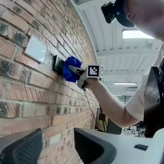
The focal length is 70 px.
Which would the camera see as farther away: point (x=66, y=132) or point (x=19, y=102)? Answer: Point (x=66, y=132)
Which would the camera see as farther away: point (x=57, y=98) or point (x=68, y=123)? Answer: Point (x=68, y=123)
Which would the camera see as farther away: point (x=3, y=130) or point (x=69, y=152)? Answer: Point (x=69, y=152)
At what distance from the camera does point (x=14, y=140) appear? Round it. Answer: 0.04 meters
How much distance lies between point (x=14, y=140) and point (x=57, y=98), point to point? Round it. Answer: 0.33 meters
